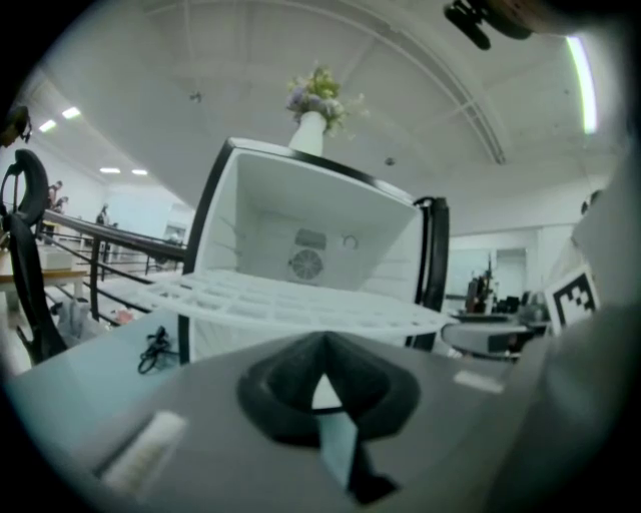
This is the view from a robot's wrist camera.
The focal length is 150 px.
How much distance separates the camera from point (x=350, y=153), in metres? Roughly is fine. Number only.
2.68
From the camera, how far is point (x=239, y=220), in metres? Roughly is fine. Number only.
0.29
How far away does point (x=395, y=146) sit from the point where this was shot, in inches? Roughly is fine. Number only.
92
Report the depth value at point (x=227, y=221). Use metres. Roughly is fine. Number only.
0.23
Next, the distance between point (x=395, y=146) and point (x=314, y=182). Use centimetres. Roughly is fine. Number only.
318
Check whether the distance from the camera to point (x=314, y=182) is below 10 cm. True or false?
false
